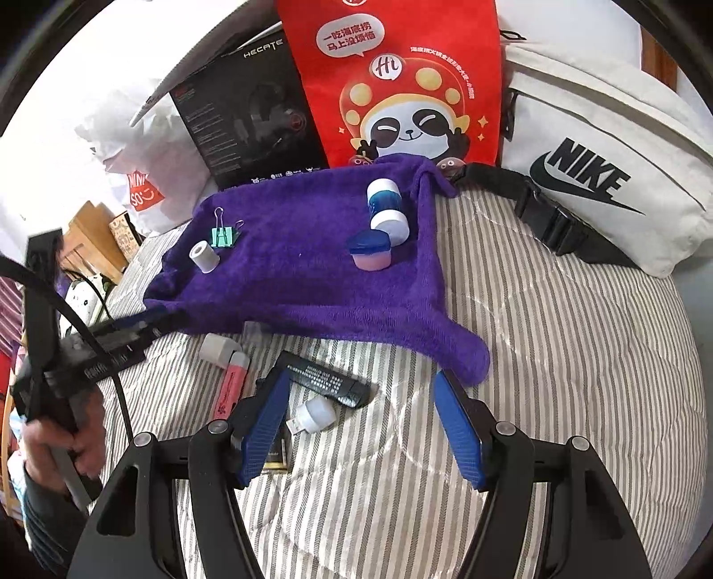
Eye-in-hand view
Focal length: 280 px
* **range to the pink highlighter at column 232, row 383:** 20.9 cm
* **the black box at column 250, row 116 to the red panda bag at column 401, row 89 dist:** 20.8 cm
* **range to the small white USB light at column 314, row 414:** 17.3 cm
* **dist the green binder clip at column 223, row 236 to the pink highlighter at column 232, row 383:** 20.5 cm
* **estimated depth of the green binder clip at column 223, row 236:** 32.1 cm
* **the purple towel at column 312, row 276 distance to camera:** 26.4 cm
